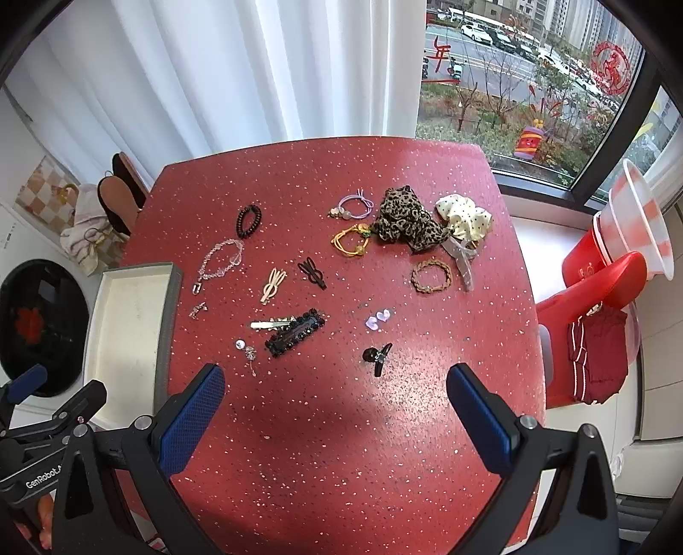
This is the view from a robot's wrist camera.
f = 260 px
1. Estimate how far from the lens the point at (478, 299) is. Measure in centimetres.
Roughly 33.3 cm from the viewpoint.
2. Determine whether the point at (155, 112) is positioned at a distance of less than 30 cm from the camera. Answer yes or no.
no
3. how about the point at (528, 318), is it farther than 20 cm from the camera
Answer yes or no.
yes
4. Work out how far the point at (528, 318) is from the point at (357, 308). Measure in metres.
They're about 0.262 m apart.
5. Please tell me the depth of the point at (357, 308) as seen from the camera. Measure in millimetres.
Depth: 342 mm.
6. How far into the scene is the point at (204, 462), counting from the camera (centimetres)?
I'd estimate 27.5 cm.
